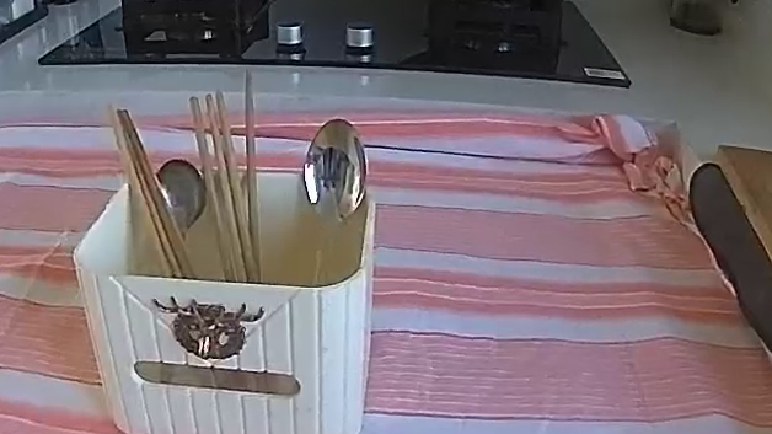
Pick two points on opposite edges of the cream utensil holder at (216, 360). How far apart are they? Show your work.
True span ≈ 15.8 cm
Opposite edges: (84, 305), (367, 318)
Span in pixels = √((367 - 84)² + (318 - 305)²) = 283 px
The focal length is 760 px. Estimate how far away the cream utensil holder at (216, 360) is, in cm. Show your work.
Depth = focal length × true span / span in pixels = 760 × 15.8 / 283 = 42.4 cm
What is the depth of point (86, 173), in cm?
77.8
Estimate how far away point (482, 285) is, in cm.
58.9
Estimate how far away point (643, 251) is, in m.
0.625
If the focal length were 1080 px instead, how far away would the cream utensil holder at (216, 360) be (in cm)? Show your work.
Depth = focal length × true span / span in pixels = 1080 × 15.8 / 283 = 60.3 cm
